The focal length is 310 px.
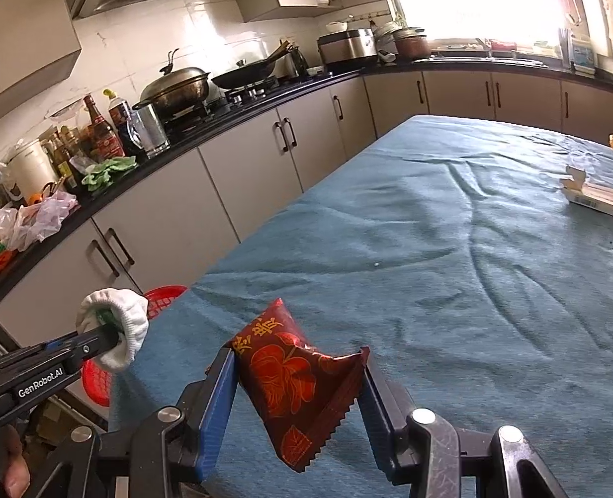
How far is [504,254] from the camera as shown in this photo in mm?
222

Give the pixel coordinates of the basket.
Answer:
[164,299]

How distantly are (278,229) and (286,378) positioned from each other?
0.795 feet

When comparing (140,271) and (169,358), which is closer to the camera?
(169,358)

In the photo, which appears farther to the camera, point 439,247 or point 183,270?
point 183,270

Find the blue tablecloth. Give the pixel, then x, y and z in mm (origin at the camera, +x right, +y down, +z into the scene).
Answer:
(448, 257), at (119, 5, 237)

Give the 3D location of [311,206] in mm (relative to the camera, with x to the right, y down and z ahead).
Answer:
(6, -51, 358)

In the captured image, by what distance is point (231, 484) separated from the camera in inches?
5.01

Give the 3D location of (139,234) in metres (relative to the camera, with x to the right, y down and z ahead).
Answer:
(-0.477, -0.049, 0.783)

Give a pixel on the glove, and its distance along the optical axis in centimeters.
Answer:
(136, 316), 20.9 centimeters

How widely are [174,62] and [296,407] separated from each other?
5.383ft

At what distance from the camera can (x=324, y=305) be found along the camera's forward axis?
0.228 metres

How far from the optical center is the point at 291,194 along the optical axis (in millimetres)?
1268

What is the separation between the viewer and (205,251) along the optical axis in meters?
0.982

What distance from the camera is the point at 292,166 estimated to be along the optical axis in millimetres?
1236

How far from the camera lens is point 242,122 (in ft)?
3.275

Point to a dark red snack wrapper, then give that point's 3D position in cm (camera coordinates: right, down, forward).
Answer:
(294, 381), at (-0.4, 4.6, 10.0)

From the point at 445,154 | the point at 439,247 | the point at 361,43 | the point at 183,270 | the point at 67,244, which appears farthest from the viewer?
the point at 361,43

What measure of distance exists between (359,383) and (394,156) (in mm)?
406

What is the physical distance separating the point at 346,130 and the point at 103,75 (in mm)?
1214

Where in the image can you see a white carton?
(607, 200)

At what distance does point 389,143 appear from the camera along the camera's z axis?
0.489m
